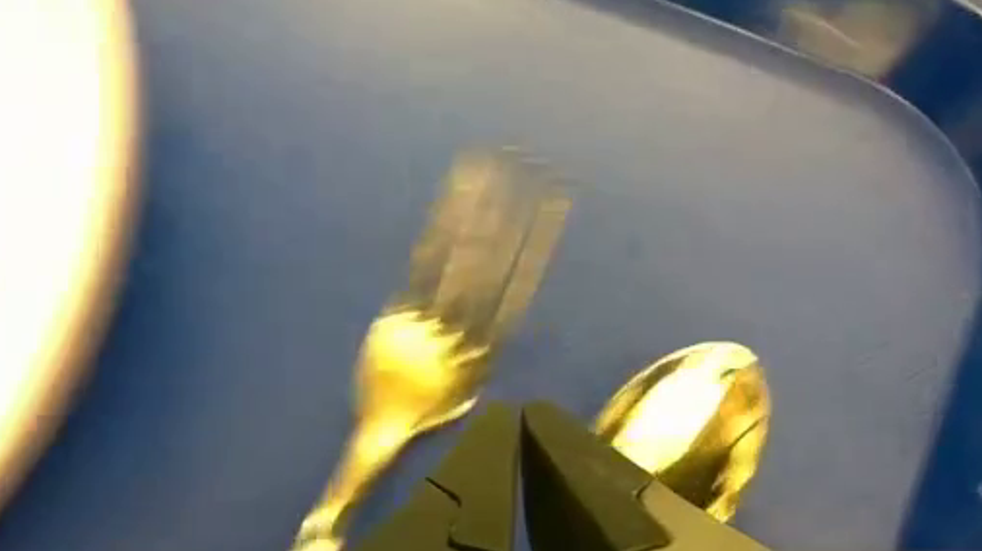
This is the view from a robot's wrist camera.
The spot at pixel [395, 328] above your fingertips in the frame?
yes
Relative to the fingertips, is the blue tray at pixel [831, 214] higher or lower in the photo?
higher
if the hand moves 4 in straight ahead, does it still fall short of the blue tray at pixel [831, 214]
no
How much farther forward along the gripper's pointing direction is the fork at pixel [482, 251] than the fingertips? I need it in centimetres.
5.3
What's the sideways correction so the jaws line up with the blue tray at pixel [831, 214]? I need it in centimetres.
right: 7.7
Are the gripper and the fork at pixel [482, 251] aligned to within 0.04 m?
yes
